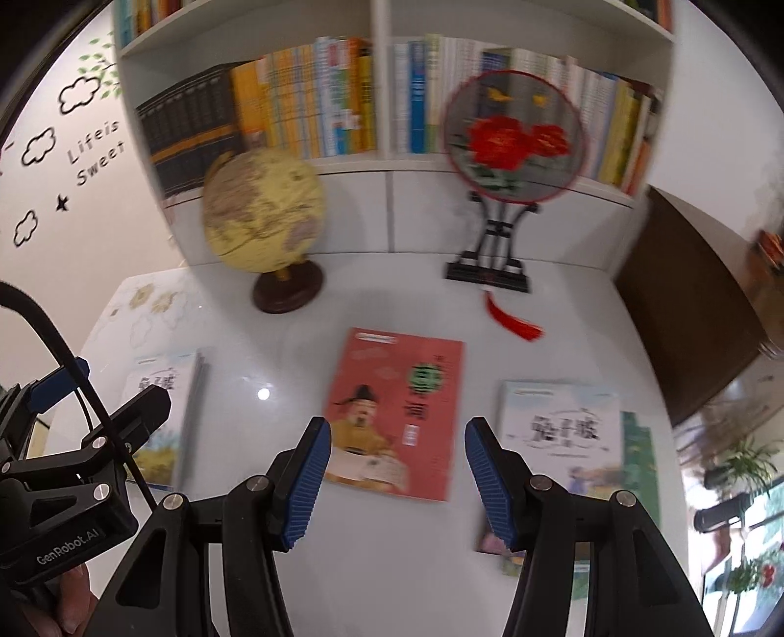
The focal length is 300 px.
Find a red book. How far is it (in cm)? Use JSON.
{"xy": [390, 410], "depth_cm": 37.0}
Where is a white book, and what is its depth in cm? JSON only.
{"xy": [175, 372], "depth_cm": 37.9}
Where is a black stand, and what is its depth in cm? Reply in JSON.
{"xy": [510, 277], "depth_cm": 49.7}
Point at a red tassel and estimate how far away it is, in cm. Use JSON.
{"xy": [526, 330], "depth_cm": 44.2}
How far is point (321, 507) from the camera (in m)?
0.301
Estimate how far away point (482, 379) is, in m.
0.396
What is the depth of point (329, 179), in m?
0.445
